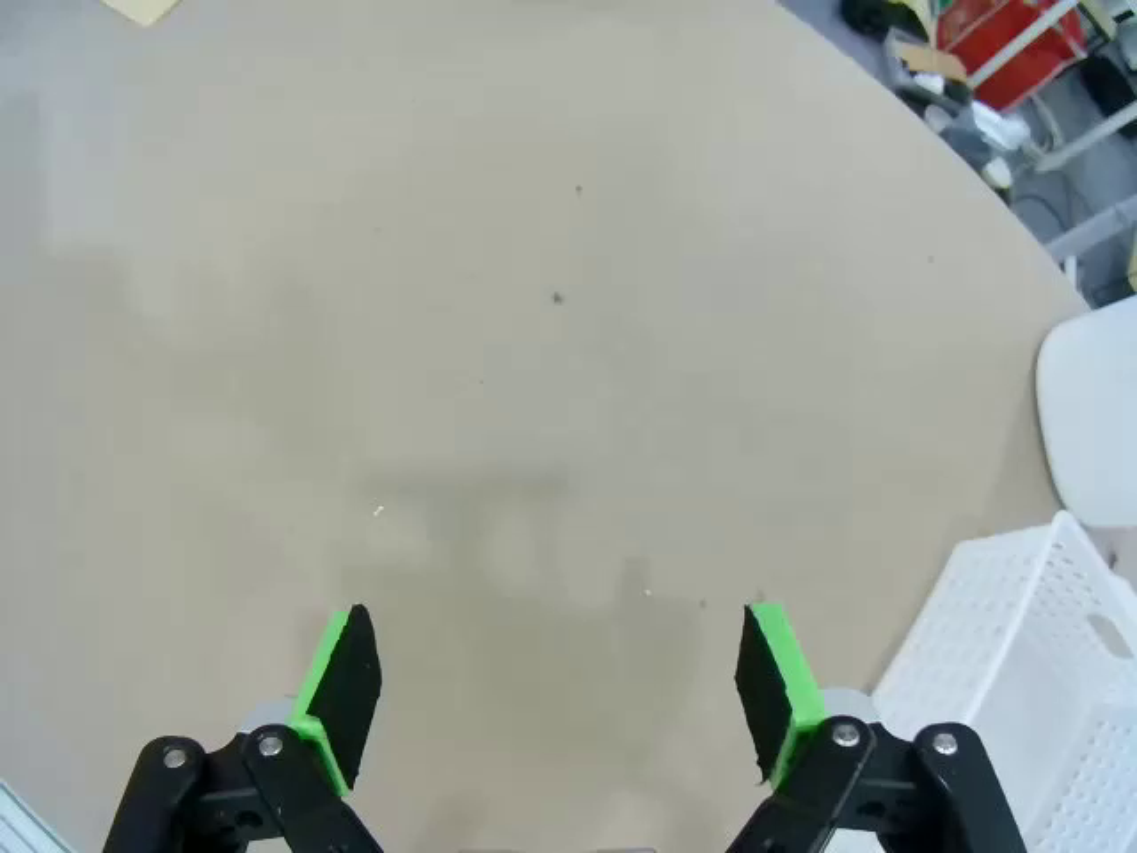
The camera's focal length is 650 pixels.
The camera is 251 millimetres above the tabletop.
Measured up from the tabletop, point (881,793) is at 174 millimetres.
